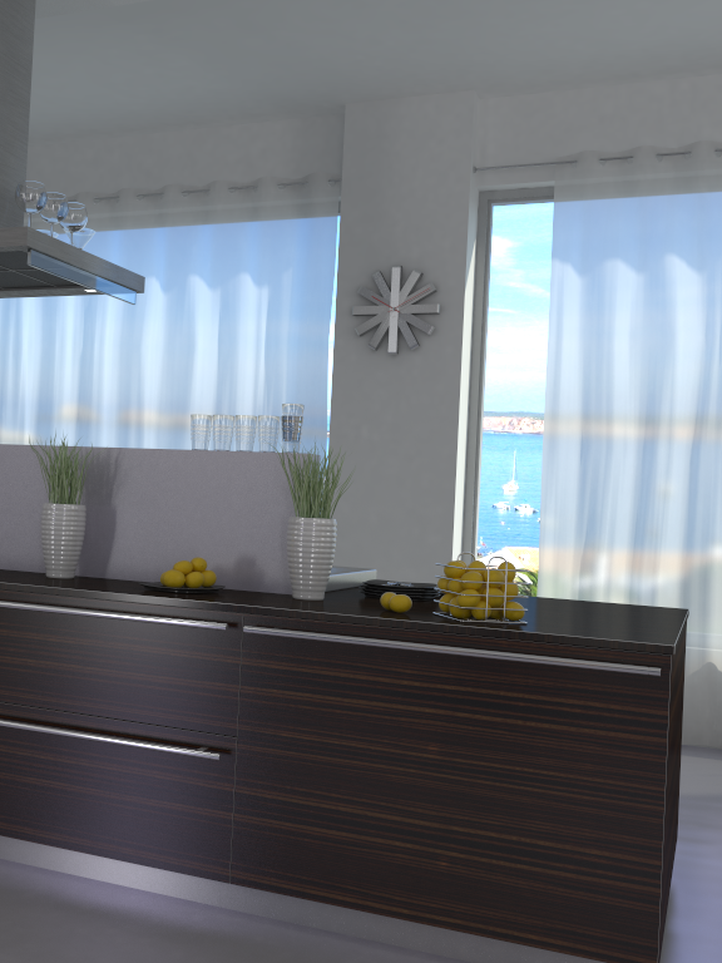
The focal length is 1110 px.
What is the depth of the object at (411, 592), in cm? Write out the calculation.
Edge pixels: (363, 593), (439, 594)
Physical size ≈ 24.6 cm
Size in the image = sqrt((439 - 363)^2 + (594 - 593)^2) = 76 px
Distance from the camera = focal length * physical size / size in the image = 1110 * 24.6 / 76 = 359.3 cm
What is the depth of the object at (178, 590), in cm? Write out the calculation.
Edge pixels: (141, 585), (222, 590)
Physical size ≈ 24.9 cm
Size in the image = sqrt((222 - 141)^2 + (590 - 585)^2) = 81 px
Distance from the camera = focal length * physical size / size in the image = 1110 * 24.9 / 81 = 341.2 cm
